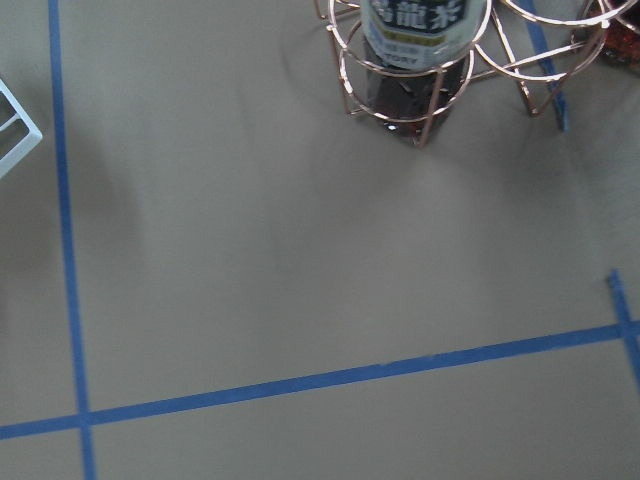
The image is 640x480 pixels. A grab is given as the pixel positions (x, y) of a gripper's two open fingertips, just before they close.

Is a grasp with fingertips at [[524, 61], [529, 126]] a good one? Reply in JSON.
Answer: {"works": true}

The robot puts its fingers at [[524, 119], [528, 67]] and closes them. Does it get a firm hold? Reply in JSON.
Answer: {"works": true}

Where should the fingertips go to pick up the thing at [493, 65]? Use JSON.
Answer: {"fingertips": [[516, 121], [523, 66]]}

